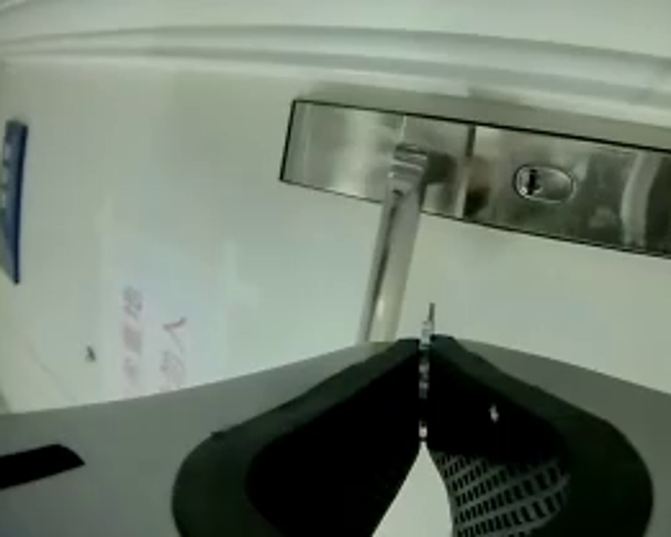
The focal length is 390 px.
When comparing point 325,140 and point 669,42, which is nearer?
point 669,42

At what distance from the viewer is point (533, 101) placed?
7.84 inches

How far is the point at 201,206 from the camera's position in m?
0.377

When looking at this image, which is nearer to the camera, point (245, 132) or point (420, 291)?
point (420, 291)

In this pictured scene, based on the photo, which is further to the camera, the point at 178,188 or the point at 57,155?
the point at 57,155

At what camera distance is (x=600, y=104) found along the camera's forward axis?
0.172 metres

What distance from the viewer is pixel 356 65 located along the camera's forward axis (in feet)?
0.771

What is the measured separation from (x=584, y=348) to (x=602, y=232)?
8.1 cm

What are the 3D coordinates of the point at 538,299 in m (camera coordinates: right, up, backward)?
(0.132, -0.026, -0.241)

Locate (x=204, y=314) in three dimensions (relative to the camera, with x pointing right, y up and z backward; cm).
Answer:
(-13.0, -4.8, -40.0)

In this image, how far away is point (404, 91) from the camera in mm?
248

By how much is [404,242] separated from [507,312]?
0.099 metres

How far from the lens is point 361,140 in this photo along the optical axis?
272 millimetres

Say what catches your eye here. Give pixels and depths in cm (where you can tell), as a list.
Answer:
- keyhole (546, 181): 21.4 cm
- key (425, 340)

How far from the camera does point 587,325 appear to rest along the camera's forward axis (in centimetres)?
22.8

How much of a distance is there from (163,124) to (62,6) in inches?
10.41

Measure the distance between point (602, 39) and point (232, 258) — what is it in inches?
13.37

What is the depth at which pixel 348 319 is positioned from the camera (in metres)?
0.317
